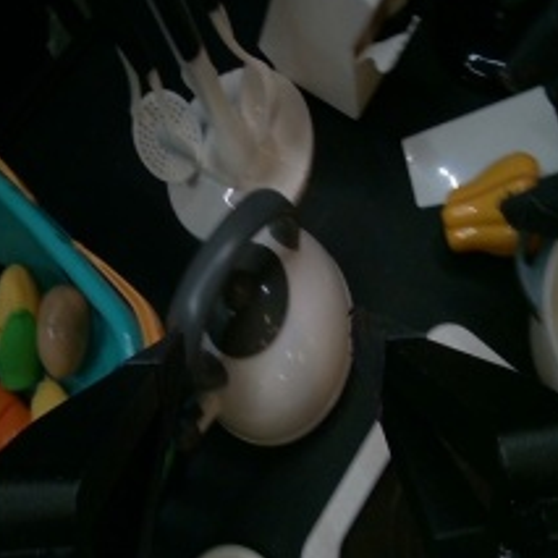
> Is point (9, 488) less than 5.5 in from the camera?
Yes
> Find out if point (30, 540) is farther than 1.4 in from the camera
Yes
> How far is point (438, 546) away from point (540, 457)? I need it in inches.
1.5
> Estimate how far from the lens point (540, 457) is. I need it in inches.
2.9
